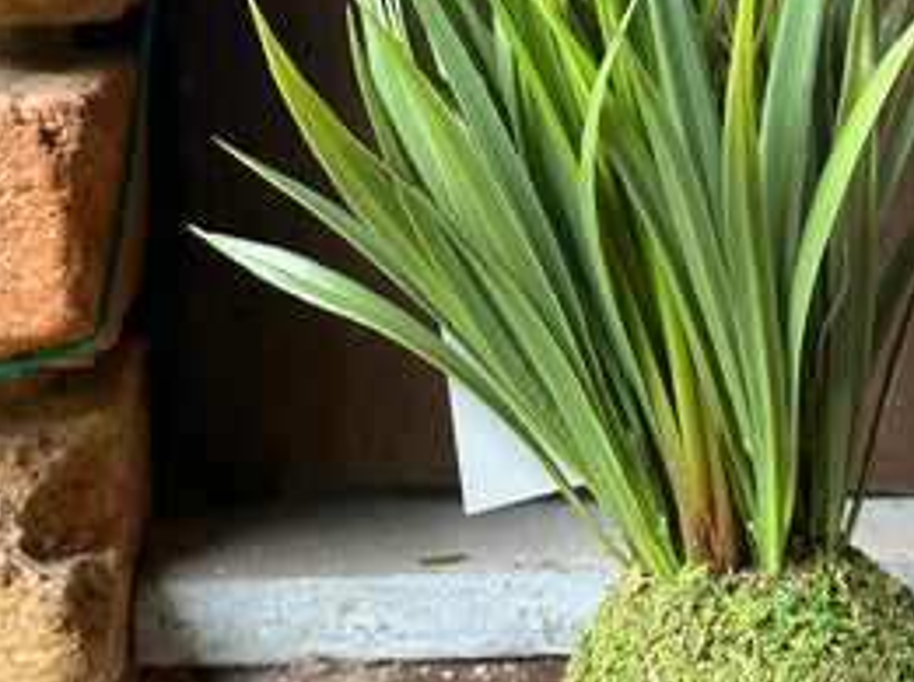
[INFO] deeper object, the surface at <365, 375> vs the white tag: the surface at <365, 375>
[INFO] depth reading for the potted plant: 64.0 centimetres
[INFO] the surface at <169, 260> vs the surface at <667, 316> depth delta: 20.8 centimetres
